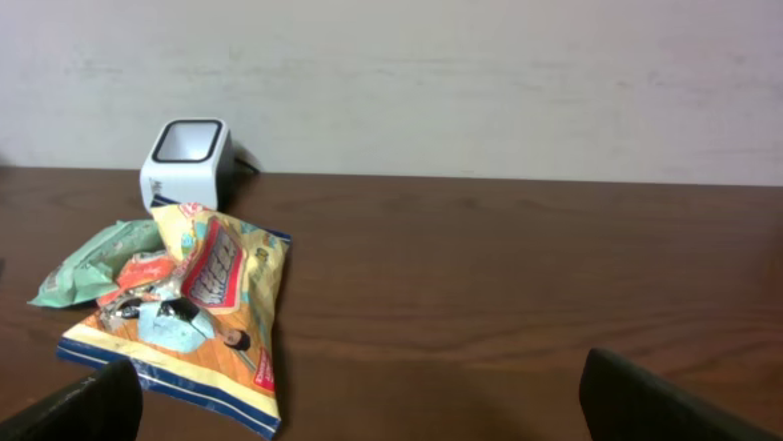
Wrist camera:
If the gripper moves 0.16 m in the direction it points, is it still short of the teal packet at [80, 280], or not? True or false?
true
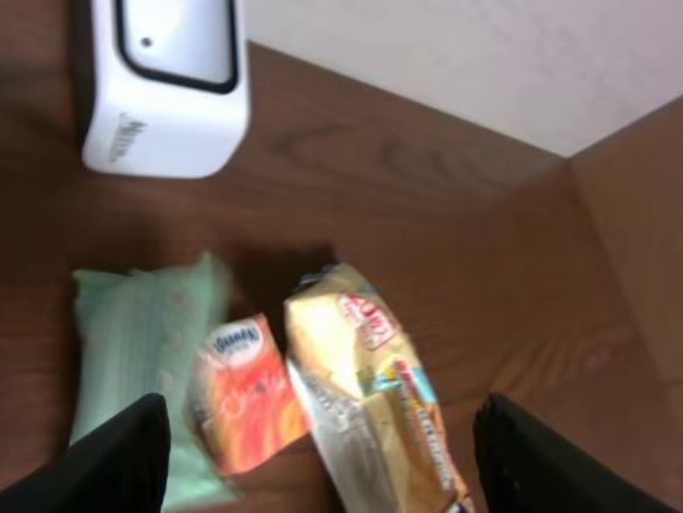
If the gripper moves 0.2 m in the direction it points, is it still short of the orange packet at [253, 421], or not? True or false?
false
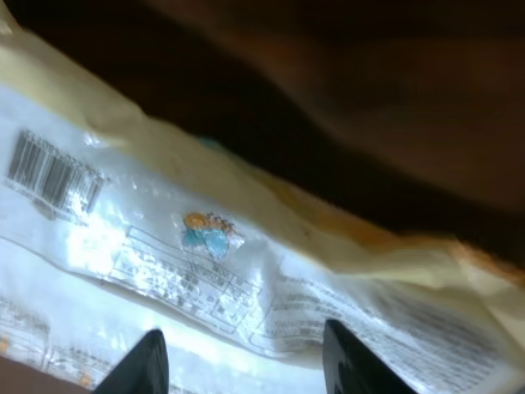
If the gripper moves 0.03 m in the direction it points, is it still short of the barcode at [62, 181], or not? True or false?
true
